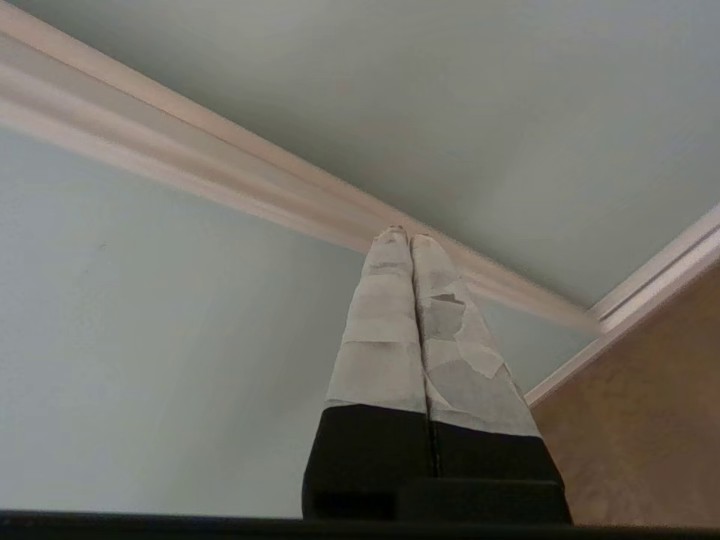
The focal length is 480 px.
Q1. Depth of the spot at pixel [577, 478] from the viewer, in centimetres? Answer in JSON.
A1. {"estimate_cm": 85.8}

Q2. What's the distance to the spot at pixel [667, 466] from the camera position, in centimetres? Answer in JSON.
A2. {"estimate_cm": 79.9}

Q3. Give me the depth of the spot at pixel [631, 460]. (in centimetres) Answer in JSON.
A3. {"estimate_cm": 82.6}

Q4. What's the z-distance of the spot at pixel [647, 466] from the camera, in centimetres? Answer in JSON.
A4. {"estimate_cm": 81.3}

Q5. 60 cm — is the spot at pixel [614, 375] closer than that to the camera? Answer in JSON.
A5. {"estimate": false}

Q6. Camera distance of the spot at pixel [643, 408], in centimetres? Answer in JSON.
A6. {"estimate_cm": 83.6}

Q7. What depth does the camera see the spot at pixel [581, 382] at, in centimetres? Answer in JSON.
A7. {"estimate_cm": 89.2}

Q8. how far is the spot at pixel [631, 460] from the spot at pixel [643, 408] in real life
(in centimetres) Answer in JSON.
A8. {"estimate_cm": 9.3}

